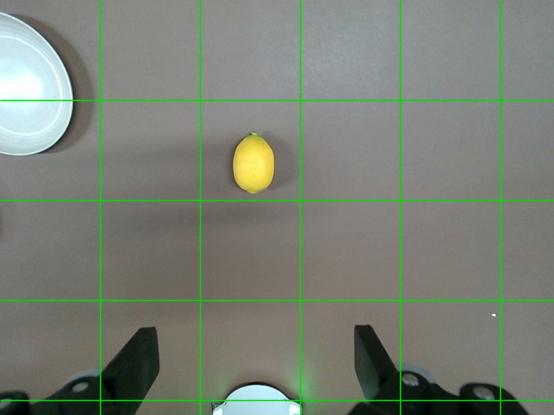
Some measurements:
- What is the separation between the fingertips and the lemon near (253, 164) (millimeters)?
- around 341 millimeters
